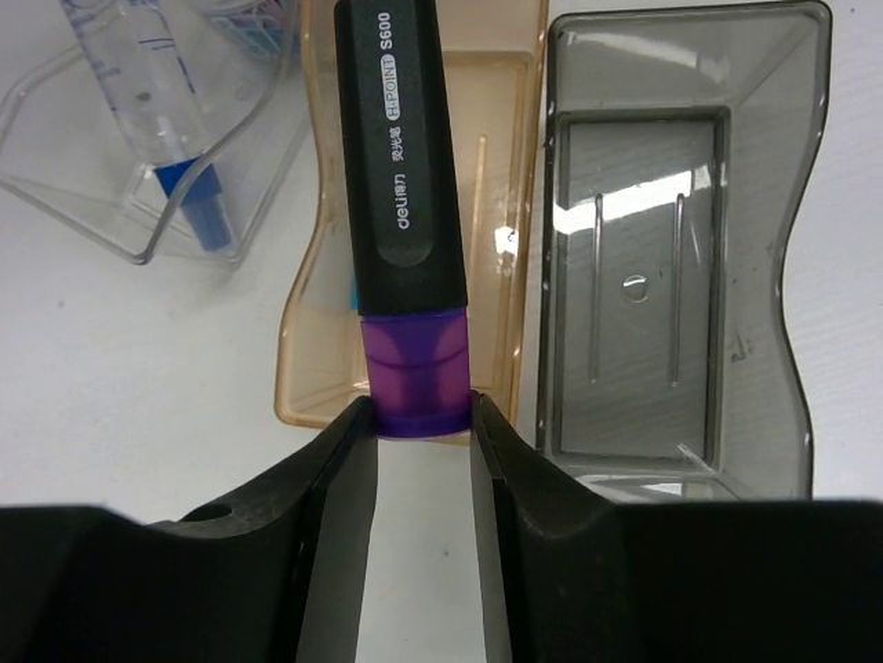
Forward gap along the tool axis between gripper tips and the dark grey box at (656, 276), in millimeters? Roughly is fine. -> 80
From the tips of the fingers, how far forward along the approach axis is the tan box at (306, 352), in millimeters? Roughly is fine. -> 41
200 mm forward along the gripper axis — would that still leave it short of the blue-white pen at (173, 145)? Reply YES or NO. -> NO.
For alignment with the tan box at (306, 352), what lateral step should the arm take, in millimeters? Roughly is fine. Count right as positive. -> -44
Along the approach axis only, how far from the fingertips to the black purple-tipped marker at (402, 154), in millimeters? Roughly is fine. -> 41
Sideways adjustment for the dark grey box at (656, 276), in millimeters? Roughly is fine. Count right as positive. -> 92
